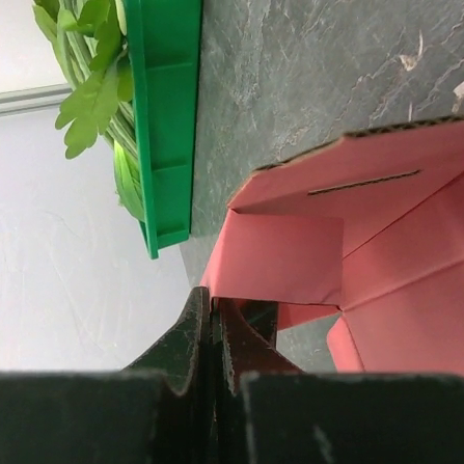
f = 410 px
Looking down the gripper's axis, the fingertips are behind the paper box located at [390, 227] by 0.027 m.
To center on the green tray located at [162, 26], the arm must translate left.
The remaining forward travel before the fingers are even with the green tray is 0.239 m.
